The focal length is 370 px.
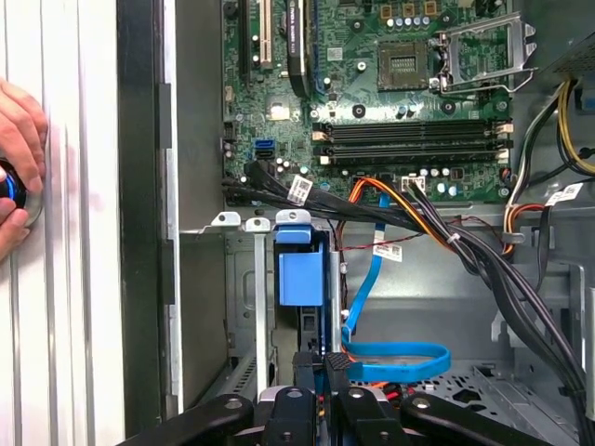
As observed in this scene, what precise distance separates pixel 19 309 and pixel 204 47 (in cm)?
32.3

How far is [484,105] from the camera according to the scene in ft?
1.012

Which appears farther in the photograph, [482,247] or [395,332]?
[395,332]

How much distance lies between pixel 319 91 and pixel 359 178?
0.275 feet

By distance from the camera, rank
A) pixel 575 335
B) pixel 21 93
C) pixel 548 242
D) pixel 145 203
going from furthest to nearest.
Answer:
1. pixel 21 93
2. pixel 575 335
3. pixel 548 242
4. pixel 145 203

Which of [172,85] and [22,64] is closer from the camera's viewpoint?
[172,85]

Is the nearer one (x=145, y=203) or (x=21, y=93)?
(x=145, y=203)

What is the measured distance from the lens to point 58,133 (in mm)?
370

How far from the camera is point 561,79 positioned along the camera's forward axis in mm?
287

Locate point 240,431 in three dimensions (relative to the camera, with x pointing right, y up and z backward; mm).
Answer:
(-15, -58, -103)

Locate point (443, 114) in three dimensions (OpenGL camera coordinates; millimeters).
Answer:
(126, 96, -312)

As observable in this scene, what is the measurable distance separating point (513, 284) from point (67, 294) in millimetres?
395

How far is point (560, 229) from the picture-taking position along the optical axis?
0.790 feet

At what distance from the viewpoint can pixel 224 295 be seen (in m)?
0.336

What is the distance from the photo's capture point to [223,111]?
12.87 inches

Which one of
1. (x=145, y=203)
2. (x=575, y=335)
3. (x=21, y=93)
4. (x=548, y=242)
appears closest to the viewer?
(x=145, y=203)

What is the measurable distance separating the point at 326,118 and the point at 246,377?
22.3cm

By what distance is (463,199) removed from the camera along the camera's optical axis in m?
0.311

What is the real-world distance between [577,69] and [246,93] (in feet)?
0.850

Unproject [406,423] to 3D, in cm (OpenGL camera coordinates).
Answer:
(3.2, -5.7, -10.6)

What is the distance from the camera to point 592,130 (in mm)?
310

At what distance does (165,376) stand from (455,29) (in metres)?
0.334

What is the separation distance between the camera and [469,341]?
0.327 meters
